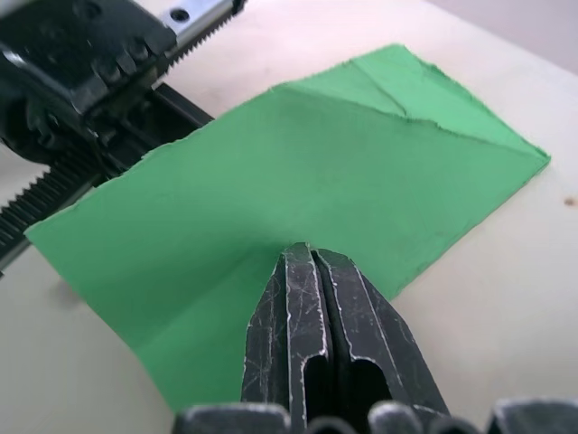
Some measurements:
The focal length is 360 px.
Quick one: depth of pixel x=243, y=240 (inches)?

4.3 inches.

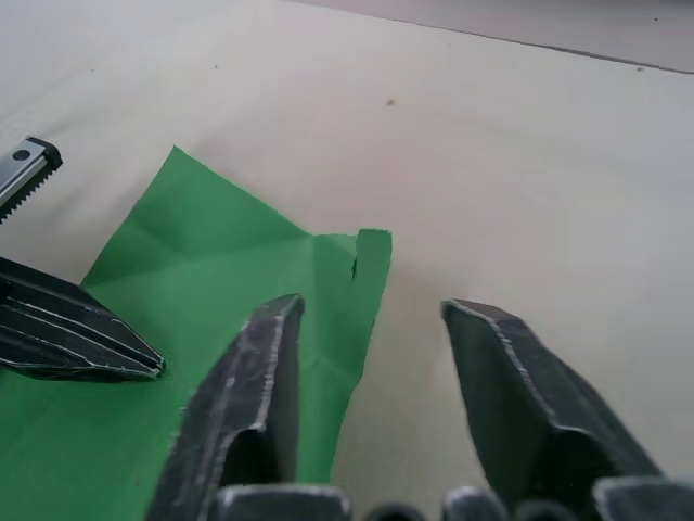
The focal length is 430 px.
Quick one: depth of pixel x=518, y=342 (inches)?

2.8 inches.

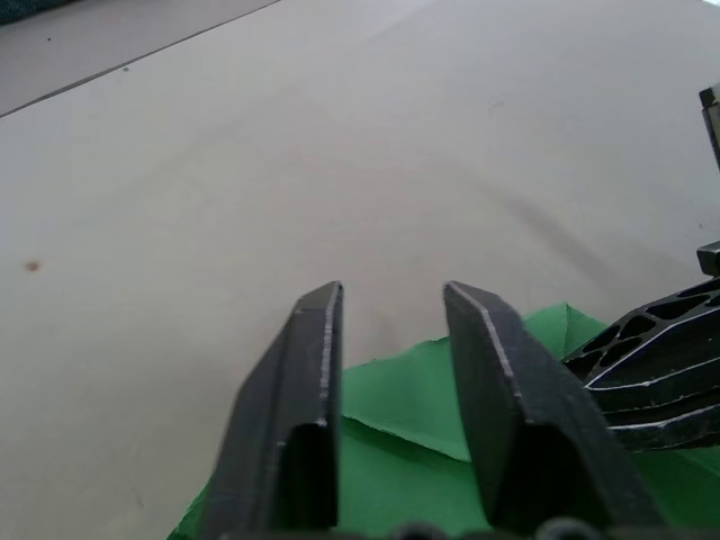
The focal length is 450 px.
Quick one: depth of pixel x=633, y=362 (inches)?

4.1 inches.

